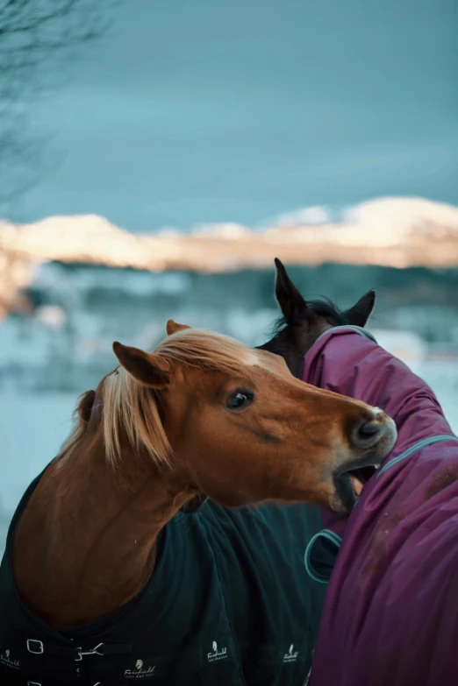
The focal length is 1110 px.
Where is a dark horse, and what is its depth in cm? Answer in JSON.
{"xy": [308, 320], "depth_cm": 278.7}
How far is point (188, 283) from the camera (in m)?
3.035
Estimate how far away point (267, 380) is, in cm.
199.3
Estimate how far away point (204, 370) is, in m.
2.013
